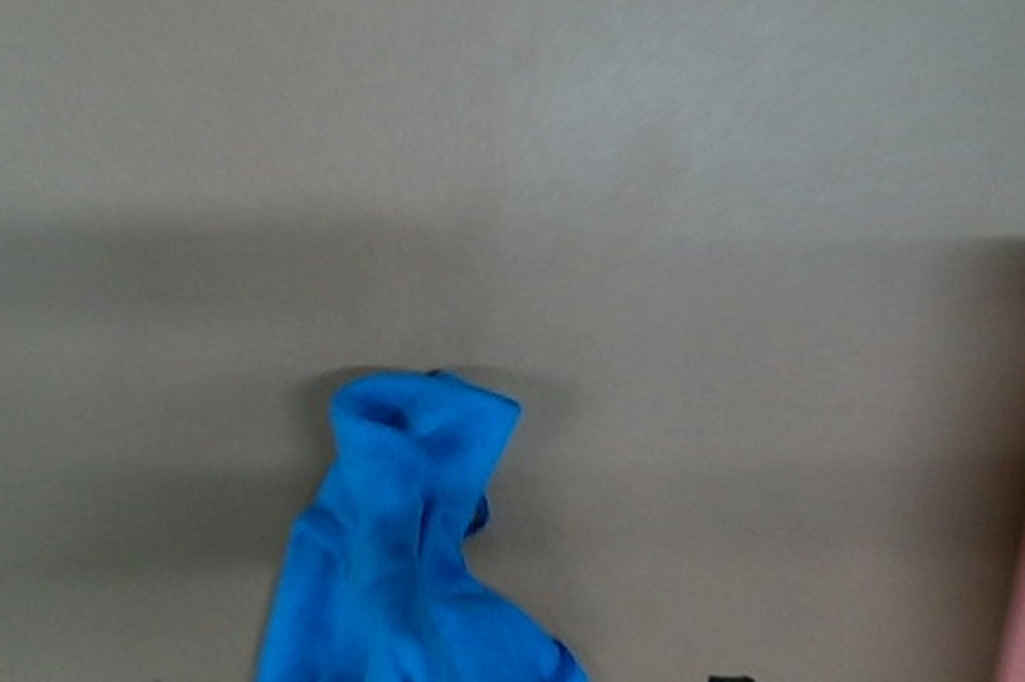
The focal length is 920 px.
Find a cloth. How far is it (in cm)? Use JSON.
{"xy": [410, 609], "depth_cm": 25.8}
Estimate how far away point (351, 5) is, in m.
0.26
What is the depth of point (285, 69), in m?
0.27
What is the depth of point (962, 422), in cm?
30.0
